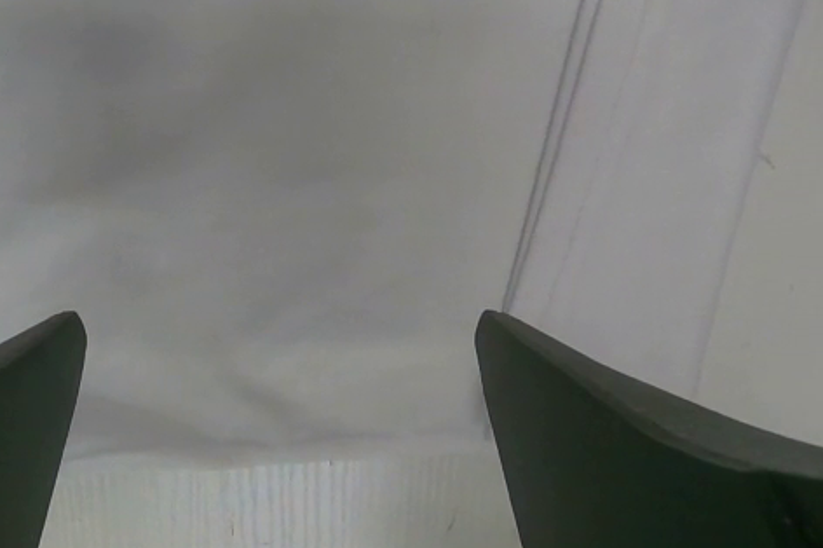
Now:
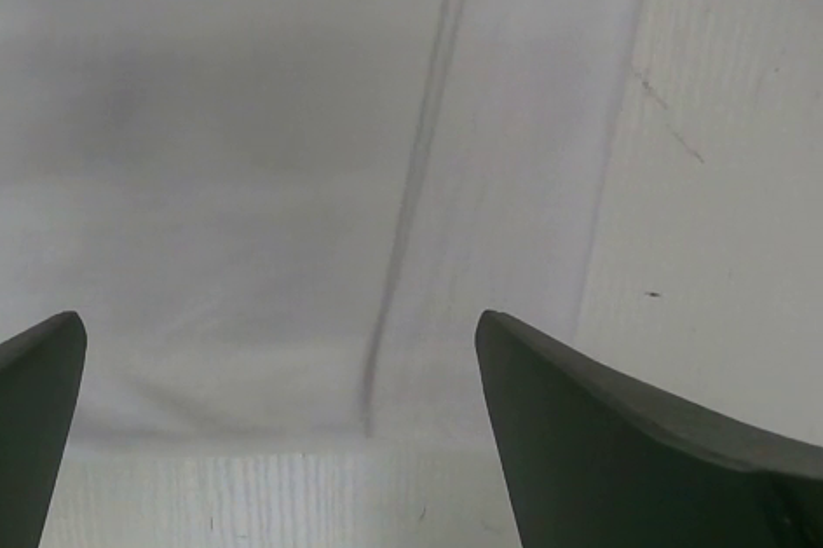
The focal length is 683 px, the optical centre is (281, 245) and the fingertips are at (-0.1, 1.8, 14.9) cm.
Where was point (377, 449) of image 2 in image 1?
[407, 457]
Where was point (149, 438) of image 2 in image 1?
[172, 445]
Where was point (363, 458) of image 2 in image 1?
[392, 466]
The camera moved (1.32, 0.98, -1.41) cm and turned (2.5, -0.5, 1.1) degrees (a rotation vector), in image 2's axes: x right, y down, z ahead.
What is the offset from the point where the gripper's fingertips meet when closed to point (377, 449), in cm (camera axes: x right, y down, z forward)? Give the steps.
Same point in image 1: (407, 457)
Lens distortion: small
Without the rotation = (407, 457) rotated by (-2.5, 0.5, -1.1) degrees = (419, 488)
Shift in x = 419 - 377 = 42 px
Pixels from centre = 419 - 281 = 138 px
Depth = (focal length * move right - pixels from centre * move ahead) / shift = (683 * 1.32 - 138 * (-1.41)) / 42 = (901.56 - (-194.58)) / 42 = 1096.14 / 42 = 26.1 cm
Right of the camera = (x - centre x) * depth / focal length = (377 - 281) * 26.1 / 683 = 3.7 cm
Down from the camera = (y - centre y) * depth / focal length = (449 - 245) * 26.1 / 683 = 7.8 cm
From the fingertips = (right, down, depth) - fingertips = (3.7, 7.8, 26.1) - (-0.1, 1.8, 14.9) = (3.8, 6.0, 11.2) cm
If I closed now, would that point be between the fingertips? no
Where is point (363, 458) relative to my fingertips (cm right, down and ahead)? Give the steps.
Same point in image 1: (392, 466)
Lens distortion: small
Without the rotation = (392, 466) rotated by (-2.5, 0.5, -1.1) degrees = (404, 497)
Shift in x = 404 - 363 = 41 px
Pixels from centre = 404 - 281 = 123 px
Depth = (focal length * move right - pixels from centre * move ahead) / shift = (683 * 1.32 - 123 * (-1.41)) / 41 = (901.56 - (-173.43)) / 41 = 1074.99 / 41 = 26.2 cm
Right of the camera = (x - centre x) * depth / focal length = (363 - 281) * 26.2 / 683 = 3.1 cm
Down from the camera = (y - centre y) * depth / focal length = (458 - 245) * 26.2 / 683 = 8.2 cm
From the fingertips = (right, down, depth) - fingertips = (3.1, 8.2, 26.2) - (-0.1, 1.8, 14.9) = (3.2, 6.4, 11.3) cm
If I closed now, would that point be between the fingertips? no
